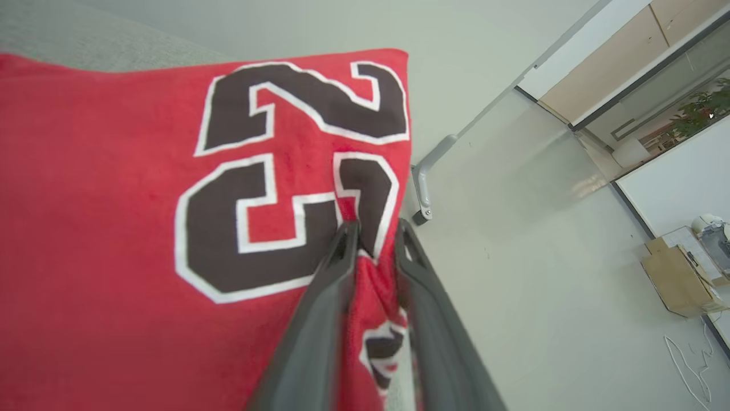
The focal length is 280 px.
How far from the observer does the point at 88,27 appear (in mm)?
224

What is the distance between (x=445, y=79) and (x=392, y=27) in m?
0.19

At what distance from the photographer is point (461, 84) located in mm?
714

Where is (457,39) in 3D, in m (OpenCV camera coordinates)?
(0.210, -0.362, 0.619)

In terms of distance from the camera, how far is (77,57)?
0.20 meters

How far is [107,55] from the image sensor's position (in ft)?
0.72

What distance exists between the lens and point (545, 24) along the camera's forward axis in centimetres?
59.6

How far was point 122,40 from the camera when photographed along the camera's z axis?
0.24m

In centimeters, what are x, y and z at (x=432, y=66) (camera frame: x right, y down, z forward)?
(16.6, -32.4, 66.9)

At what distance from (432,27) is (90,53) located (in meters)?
0.58

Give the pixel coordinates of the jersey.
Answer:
(114,228)

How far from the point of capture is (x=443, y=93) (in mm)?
727

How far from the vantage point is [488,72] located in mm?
671
